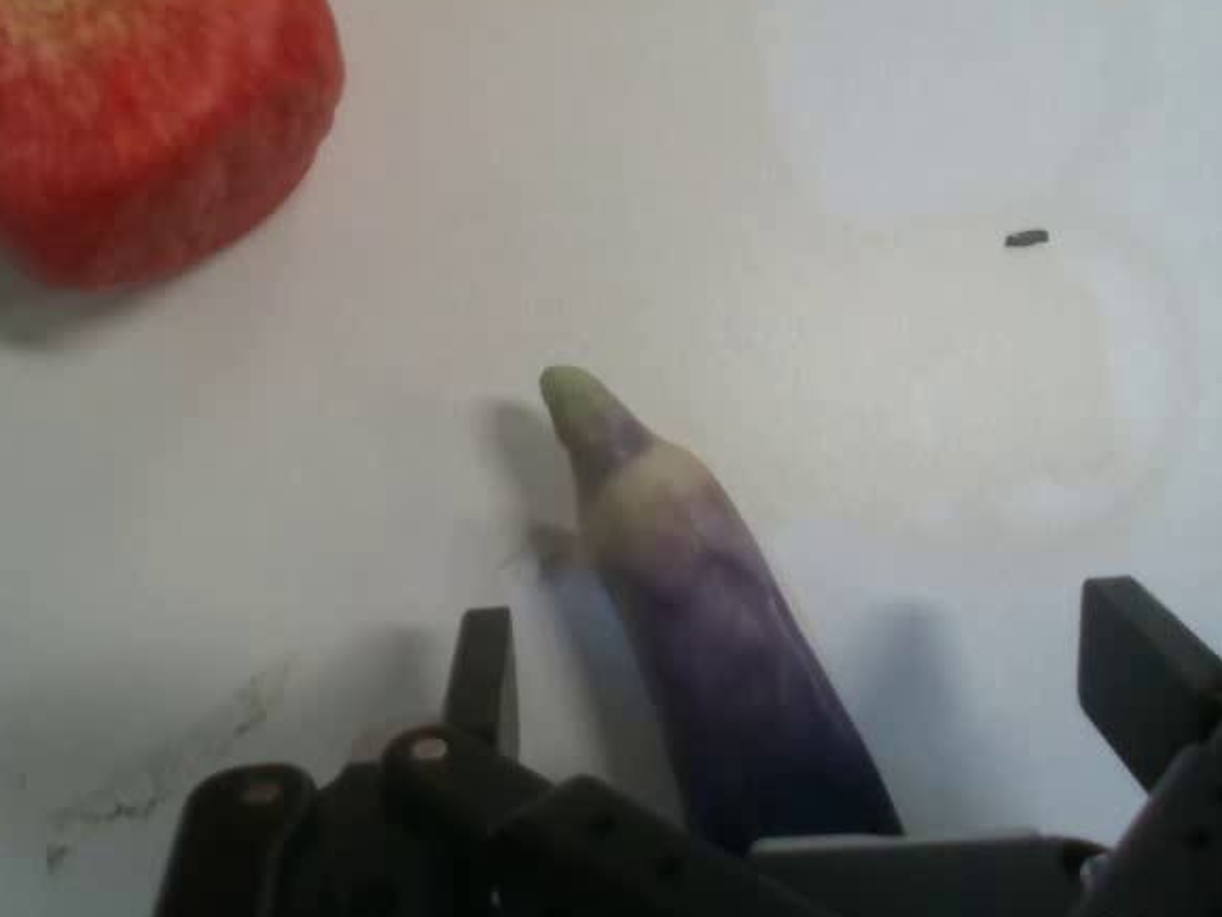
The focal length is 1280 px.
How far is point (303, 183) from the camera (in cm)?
22.9
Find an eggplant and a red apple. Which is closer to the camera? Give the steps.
Eggplant: at (769, 757), depth ~ 19.1 cm
Red apple: at (111, 79), depth ~ 16.6 cm
Comparison: 16.6 < 19.1
Closer to the camera: red apple
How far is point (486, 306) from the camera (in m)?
0.230
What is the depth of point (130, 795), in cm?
21.7
